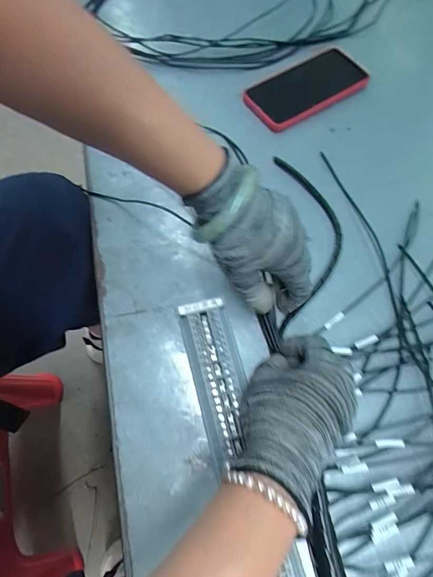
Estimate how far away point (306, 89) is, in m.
0.488
